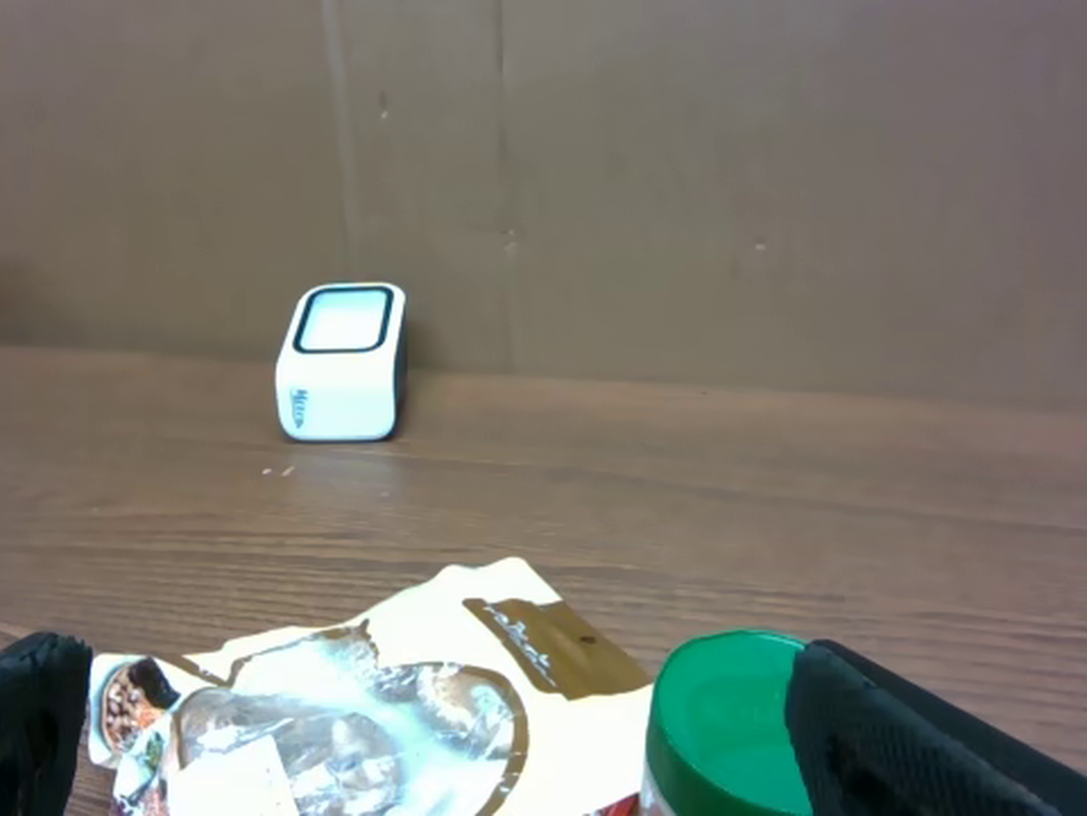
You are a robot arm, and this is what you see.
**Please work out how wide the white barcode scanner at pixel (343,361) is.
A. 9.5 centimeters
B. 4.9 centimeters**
A. 9.5 centimeters

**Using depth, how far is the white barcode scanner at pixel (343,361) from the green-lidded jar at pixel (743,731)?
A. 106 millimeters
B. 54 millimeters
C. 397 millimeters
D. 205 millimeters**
C. 397 millimeters

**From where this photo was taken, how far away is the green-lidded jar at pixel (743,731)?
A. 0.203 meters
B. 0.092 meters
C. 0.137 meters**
A. 0.203 meters

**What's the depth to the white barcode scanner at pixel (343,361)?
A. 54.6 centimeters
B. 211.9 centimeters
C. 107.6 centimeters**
A. 54.6 centimeters

